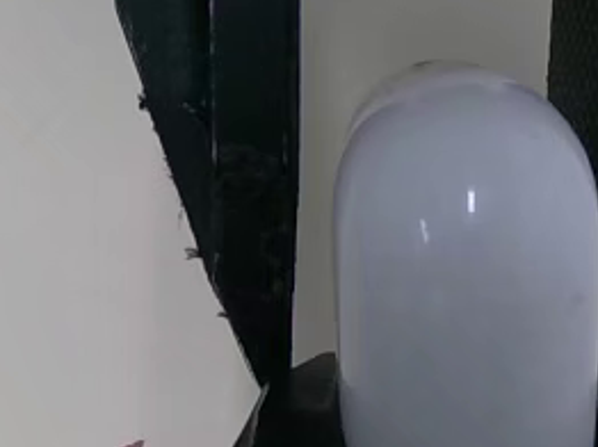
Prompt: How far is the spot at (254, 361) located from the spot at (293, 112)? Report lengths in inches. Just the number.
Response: 1

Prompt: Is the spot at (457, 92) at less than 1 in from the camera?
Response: no

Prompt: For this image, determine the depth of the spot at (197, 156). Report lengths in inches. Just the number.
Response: 3

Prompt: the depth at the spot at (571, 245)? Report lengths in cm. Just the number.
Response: 6

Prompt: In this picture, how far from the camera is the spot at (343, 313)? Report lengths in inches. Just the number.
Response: 3

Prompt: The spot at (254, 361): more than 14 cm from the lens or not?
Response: no

